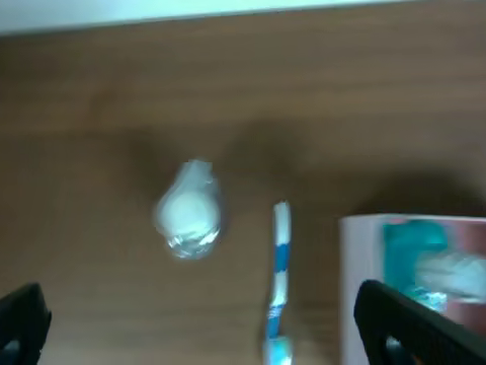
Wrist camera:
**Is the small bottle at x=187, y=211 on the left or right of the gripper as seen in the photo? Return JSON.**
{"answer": "left"}

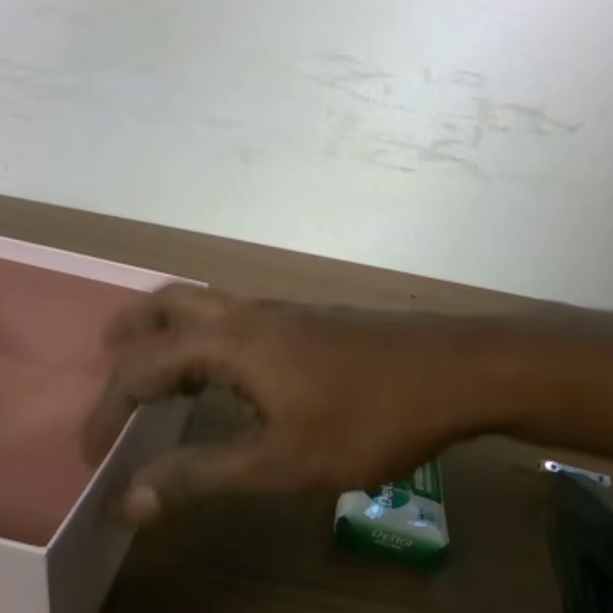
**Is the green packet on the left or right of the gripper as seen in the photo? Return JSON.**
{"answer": "right"}

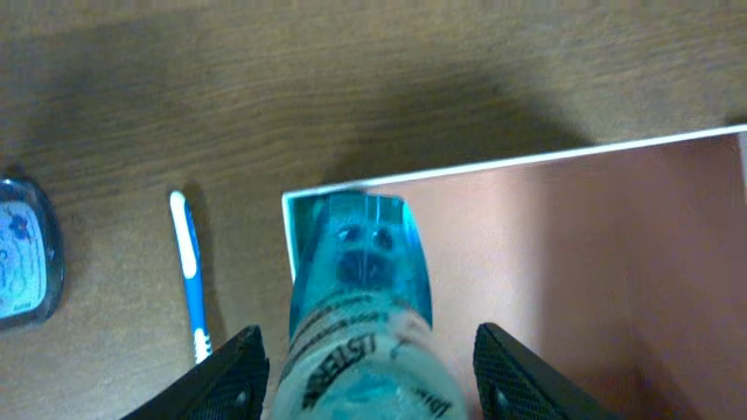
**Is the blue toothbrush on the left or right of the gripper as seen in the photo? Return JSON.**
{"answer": "left"}

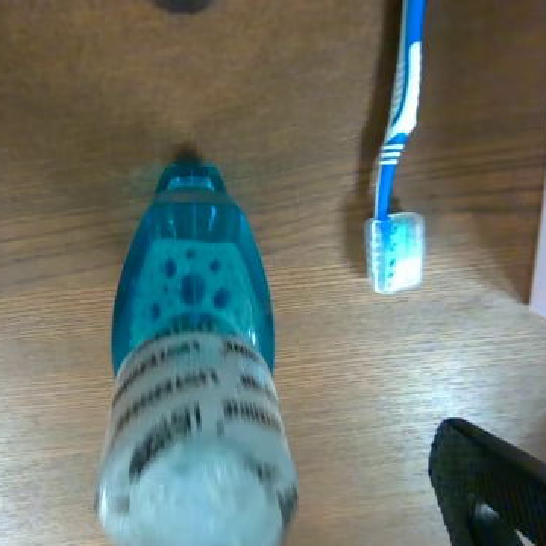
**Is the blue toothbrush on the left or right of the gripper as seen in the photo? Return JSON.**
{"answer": "right"}

